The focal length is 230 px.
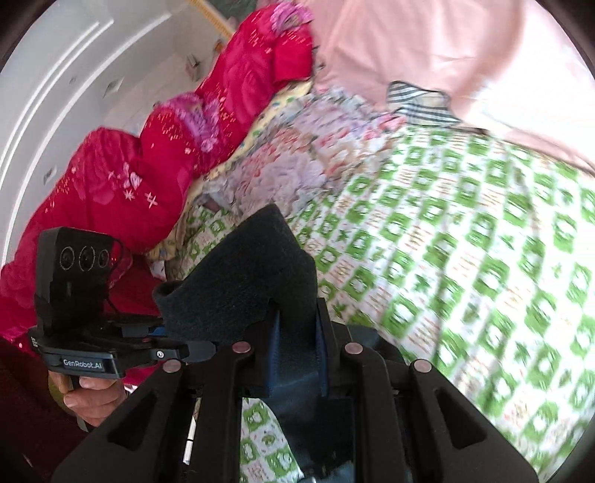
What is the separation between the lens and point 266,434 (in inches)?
9.17

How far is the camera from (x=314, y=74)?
45.1 cm

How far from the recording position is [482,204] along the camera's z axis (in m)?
0.220

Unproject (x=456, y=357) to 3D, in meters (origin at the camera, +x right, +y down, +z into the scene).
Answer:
(0.168, 0.117, 0.172)

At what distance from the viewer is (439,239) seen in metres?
0.252

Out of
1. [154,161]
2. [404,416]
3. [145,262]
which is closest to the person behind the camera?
[404,416]

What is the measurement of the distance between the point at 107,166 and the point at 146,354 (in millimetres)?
493

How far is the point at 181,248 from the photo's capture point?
0.634m

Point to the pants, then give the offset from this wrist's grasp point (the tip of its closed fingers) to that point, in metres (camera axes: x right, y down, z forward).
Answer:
(253, 282), offset (-0.022, -0.017, -0.015)

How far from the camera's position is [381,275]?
292 millimetres

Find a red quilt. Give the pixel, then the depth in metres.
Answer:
(130, 178), 0.399 metres

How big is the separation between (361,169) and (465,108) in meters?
0.238

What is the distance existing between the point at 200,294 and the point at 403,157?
0.397 m

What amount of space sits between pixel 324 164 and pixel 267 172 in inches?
4.99

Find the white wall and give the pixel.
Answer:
(56, 74)

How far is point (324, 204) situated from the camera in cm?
43.8

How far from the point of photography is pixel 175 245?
2.050 ft

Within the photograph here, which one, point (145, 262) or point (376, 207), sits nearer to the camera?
point (376, 207)

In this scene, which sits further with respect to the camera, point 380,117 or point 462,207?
point 380,117

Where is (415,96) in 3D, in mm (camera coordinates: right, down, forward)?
(209, -260, 295)
